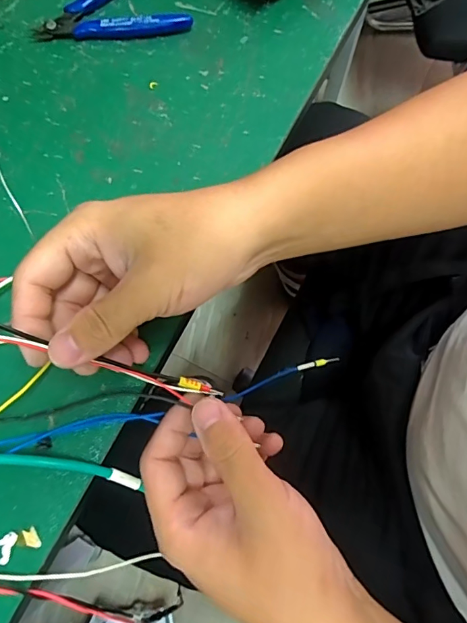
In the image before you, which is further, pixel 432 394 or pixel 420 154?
pixel 432 394

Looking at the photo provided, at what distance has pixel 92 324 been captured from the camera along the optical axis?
0.205 metres

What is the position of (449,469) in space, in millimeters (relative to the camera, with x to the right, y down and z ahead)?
(154, 112, 330)

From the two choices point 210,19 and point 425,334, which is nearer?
point 210,19

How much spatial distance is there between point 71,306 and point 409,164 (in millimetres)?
198

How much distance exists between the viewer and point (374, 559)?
0.391 metres

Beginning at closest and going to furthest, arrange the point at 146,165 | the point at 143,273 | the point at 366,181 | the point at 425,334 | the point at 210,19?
the point at 143,273 → the point at 366,181 → the point at 146,165 → the point at 210,19 → the point at 425,334

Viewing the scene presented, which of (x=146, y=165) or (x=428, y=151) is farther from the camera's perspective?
(x=146, y=165)

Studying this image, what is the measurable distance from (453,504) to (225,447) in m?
0.206

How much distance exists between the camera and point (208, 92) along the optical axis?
1.064 ft

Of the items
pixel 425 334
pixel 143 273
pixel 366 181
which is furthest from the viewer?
pixel 425 334

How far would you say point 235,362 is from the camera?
3.431 feet

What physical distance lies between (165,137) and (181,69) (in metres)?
0.063

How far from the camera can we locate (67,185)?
11.91 inches

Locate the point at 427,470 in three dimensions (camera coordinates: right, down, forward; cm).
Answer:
(14.9, 12.1, 35.4)

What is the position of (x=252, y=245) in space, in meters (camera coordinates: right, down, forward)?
(0.009, -0.033, 0.216)

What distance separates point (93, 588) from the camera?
0.899 metres

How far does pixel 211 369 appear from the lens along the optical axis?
1.032 m

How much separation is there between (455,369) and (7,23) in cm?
45.2

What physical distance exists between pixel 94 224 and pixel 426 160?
179 mm

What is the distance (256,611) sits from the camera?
20.9cm

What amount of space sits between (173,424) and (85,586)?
2.743ft

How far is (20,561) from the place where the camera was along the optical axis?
241mm
